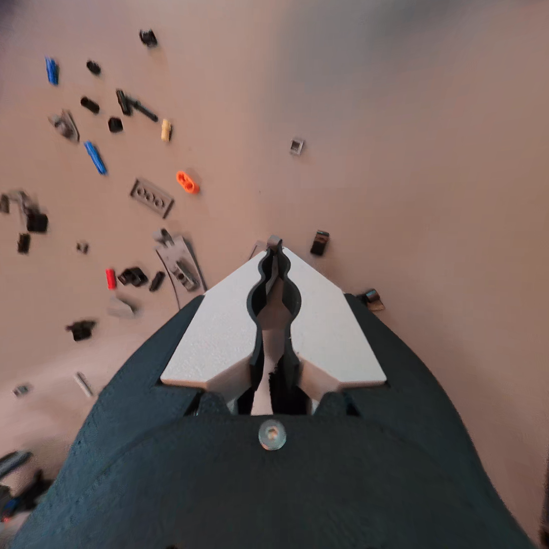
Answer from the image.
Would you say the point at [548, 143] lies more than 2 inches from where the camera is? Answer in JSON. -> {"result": true}
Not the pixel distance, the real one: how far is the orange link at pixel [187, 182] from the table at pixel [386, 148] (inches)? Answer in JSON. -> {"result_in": 5.0}
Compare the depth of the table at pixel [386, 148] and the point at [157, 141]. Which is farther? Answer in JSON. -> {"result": "point at [157, 141]"}
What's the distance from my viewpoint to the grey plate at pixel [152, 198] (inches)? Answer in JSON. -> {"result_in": 6.4}
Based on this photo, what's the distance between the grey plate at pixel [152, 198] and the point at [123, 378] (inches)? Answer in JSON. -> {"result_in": 5.4}
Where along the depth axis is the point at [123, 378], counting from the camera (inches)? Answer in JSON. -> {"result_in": 2.5}
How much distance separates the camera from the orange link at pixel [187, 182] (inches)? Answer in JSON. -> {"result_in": 6.0}
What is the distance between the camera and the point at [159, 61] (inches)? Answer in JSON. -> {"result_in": 6.1}
